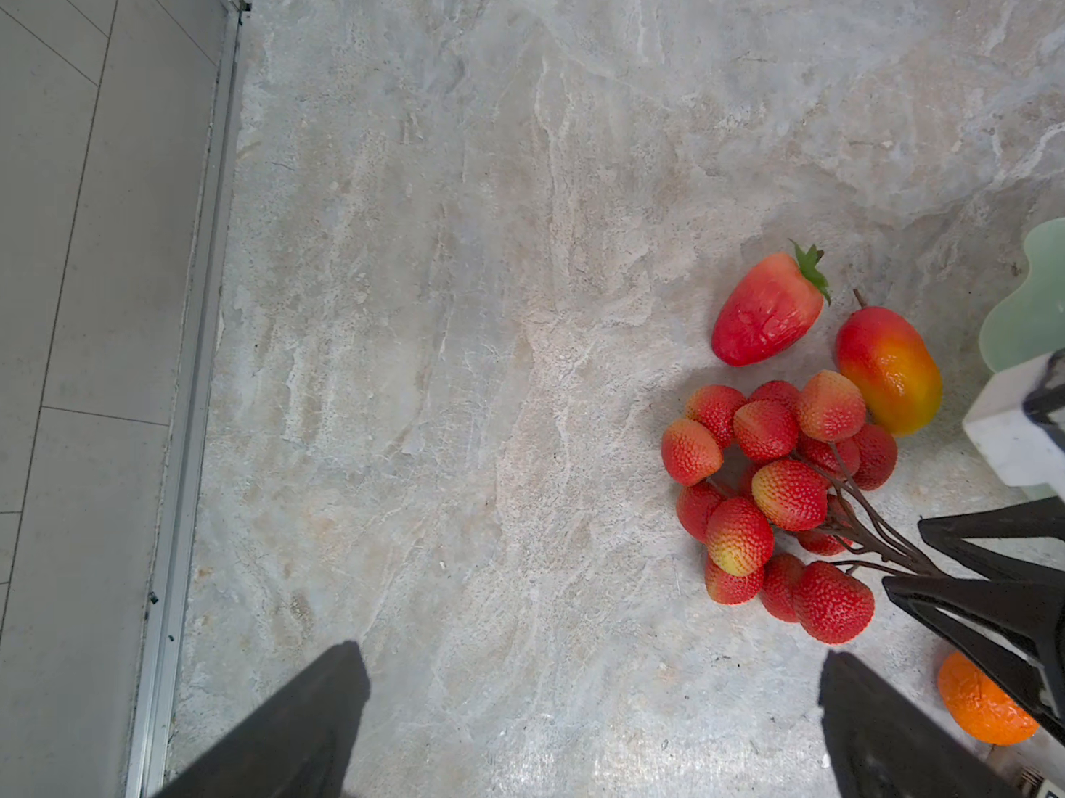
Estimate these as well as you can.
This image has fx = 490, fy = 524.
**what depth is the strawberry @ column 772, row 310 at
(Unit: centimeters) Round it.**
The depth is 31 cm.

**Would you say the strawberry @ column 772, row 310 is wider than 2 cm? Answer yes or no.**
Yes

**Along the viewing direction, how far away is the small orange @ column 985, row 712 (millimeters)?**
It's 286 mm away.

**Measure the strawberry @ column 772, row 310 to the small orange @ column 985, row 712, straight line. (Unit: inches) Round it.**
Around 10 in, point to point.

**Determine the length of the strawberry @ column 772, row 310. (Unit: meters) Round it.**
Around 0.09 m long.

